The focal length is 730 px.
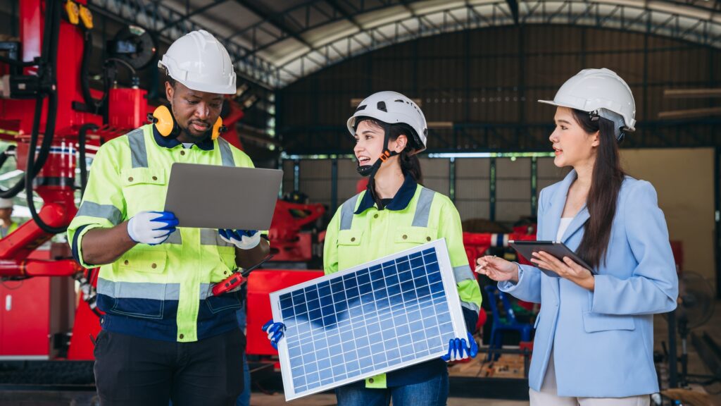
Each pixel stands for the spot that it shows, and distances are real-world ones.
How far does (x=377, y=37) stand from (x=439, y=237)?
963 inches

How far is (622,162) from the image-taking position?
8.35ft

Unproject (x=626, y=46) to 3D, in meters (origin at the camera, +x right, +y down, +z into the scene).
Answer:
(9.13, -5.36, 25.03)

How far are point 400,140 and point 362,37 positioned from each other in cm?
2413

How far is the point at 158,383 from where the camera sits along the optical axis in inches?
89.4

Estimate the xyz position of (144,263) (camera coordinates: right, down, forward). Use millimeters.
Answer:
(-675, 188, 2277)

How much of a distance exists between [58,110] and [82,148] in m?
0.31

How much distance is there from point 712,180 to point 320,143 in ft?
44.1

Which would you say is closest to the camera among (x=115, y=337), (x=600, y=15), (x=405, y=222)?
(x=115, y=337)

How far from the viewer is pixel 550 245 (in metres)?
2.28

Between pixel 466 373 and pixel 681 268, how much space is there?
1457 centimetres

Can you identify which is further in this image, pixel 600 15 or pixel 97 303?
pixel 600 15

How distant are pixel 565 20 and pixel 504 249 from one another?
11390 mm

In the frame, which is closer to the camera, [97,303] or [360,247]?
[97,303]

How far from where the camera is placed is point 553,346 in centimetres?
248

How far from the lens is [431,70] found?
26281 millimetres

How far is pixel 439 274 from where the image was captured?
8.23 ft

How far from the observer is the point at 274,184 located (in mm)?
2246

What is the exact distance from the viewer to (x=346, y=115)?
27.0m

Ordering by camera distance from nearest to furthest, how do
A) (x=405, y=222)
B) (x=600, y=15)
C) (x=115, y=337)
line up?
(x=115, y=337), (x=405, y=222), (x=600, y=15)

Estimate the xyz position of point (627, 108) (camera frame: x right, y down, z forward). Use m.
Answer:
(0.92, -0.32, 2.51)

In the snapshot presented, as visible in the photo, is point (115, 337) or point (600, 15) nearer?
point (115, 337)

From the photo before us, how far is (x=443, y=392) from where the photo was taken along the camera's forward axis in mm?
2590
